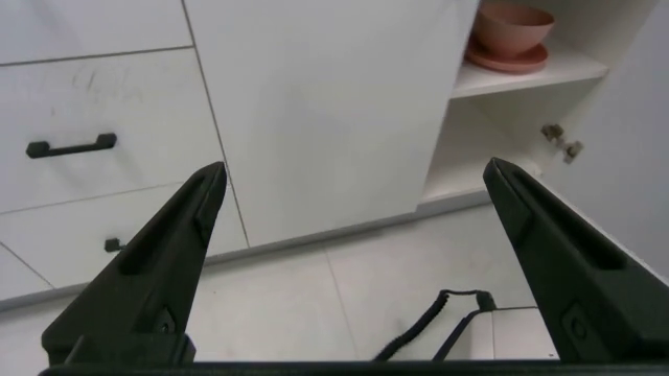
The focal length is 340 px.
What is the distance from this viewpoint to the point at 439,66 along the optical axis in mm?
520

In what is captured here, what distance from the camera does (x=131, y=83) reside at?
401 millimetres

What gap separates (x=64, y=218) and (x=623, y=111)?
100.0 centimetres

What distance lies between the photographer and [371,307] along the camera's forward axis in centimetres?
72.3

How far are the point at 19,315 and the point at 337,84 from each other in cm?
77.0

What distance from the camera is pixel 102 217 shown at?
1.738 ft

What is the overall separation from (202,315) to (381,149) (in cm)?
48.8

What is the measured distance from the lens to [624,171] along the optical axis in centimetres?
68.4

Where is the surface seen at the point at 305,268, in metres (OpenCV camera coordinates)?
(-0.066, 0.163, 0.775)

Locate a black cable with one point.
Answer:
[429,320]

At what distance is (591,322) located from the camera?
76 millimetres

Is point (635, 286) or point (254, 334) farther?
point (254, 334)

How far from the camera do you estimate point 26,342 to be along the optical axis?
0.645m

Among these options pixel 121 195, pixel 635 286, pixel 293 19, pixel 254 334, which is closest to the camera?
pixel 635 286

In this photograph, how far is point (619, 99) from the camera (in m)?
0.656

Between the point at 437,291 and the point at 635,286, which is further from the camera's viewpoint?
the point at 437,291

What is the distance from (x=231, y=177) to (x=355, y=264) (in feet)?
1.228

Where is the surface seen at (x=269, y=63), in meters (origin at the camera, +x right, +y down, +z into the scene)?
(-0.084, -0.171, 0.432)
